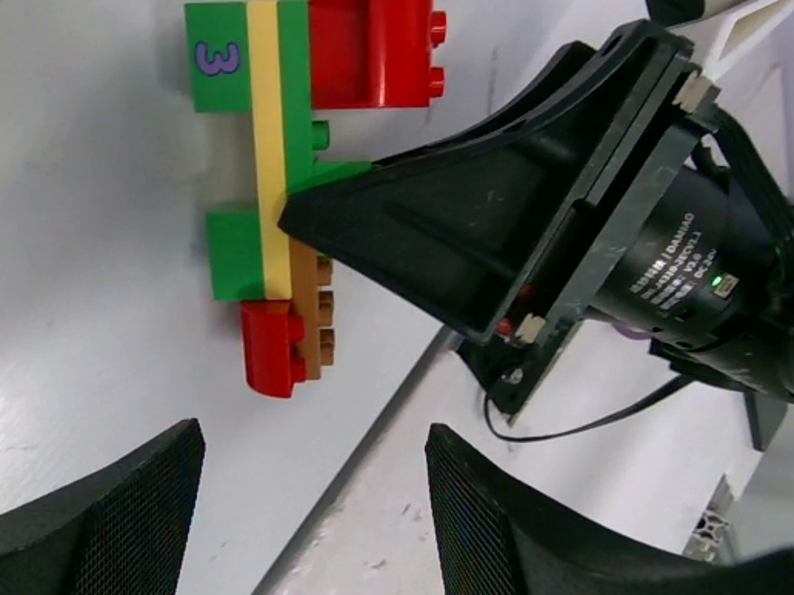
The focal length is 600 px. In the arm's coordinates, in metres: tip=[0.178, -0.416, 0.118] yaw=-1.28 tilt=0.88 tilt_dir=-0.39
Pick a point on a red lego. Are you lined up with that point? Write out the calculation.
Red lego: pixel (376, 37)
Spot straight below the gripper: (151, 350)
Error right in the picture: about 0.044 m
Error up in the picture: about 0.103 m
Picture right, in the arm's axes = (cos(yaw), sin(yaw)) = (cos(-1.28), sin(-1.28)) = (0.287, -0.958)
Picture up, in the arm's axes = (-sin(yaw), cos(yaw)) = (0.958, 0.287)
Move = error right * picture right + error up * picture up = 0.044 * (0.287, -0.958) + 0.103 * (0.958, 0.287) = (0.111, -0.013) m
Goal = tip + move = (0.178, -0.416) + (0.111, -0.013) = (0.289, -0.429) m
Distance to move = sqrt(0.111^2 + (-0.013)^2) = 0.112 m
Lined up (within 0.02 m)? 0.112 >= 0.02, so no
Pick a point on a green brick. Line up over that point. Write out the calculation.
Green brick: pixel (216, 25)
Spot straight below the gripper: (151, 350)
Error right in the picture: about 0.009 m
Error up in the picture: about 0.107 m
Picture right, in the arm's axes = (cos(yaw), sin(yaw)) = (cos(-1.28), sin(-1.28)) = (0.287, -0.958)
Picture up, in the arm's axes = (-sin(yaw), cos(yaw)) = (0.958, 0.287)
Move = error right * picture right + error up * picture up = 0.009 * (0.287, -0.958) + 0.107 * (0.958, 0.287) = (0.105, 0.022) m
Goal = tip + move = (0.178, -0.416) + (0.105, 0.022) = (0.283, -0.394) m
Distance to move = sqrt(0.105^2 + 0.022^2) = 0.107 m
Already lined up (within 0.02 m)? 0.107 >= 0.02, so no
